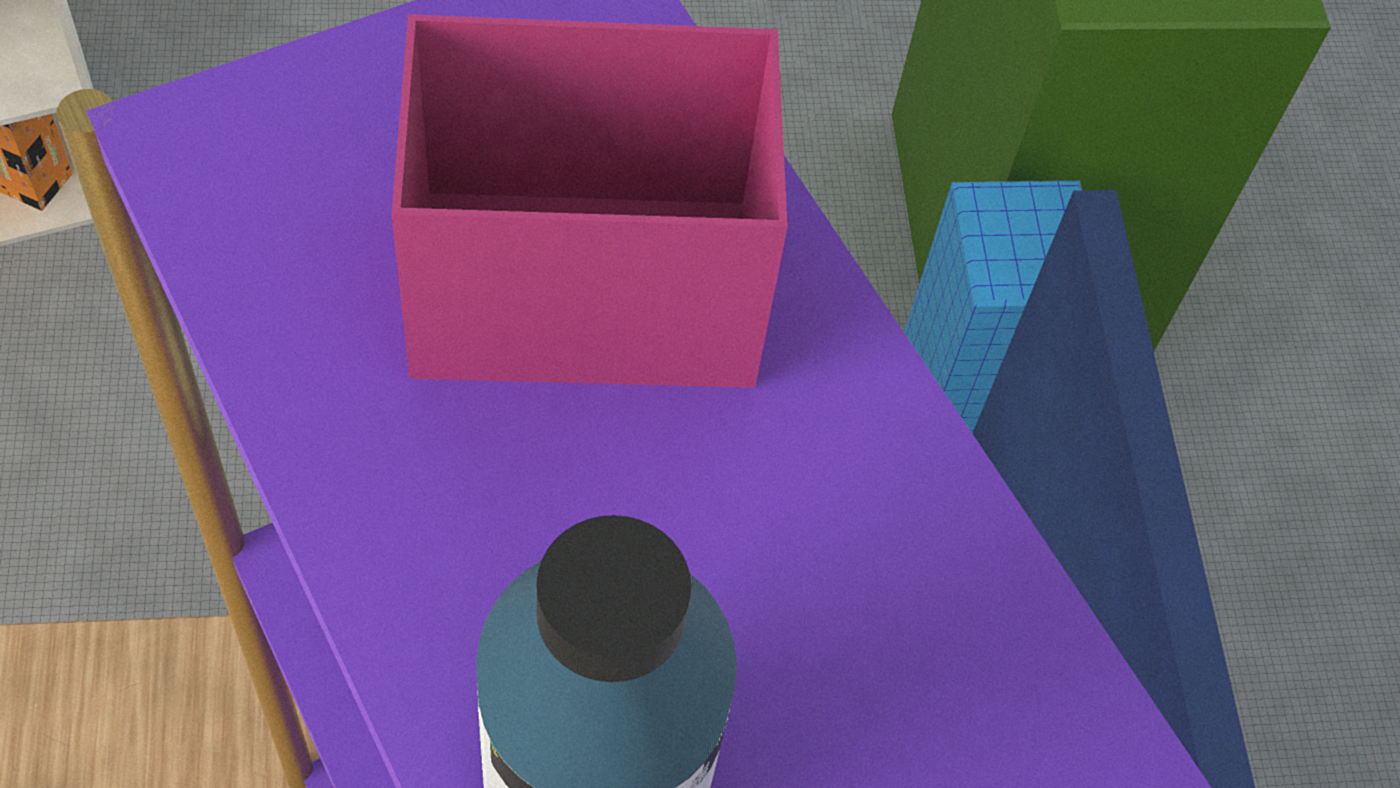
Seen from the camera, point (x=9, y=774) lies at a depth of 1086 mm.
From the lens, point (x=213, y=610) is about 1910 mm away.
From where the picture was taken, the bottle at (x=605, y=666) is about 358 mm away.
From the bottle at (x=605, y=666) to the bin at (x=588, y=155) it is 223 mm.
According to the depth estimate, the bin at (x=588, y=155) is 544 mm from the camera.
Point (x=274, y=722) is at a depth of 997 mm.
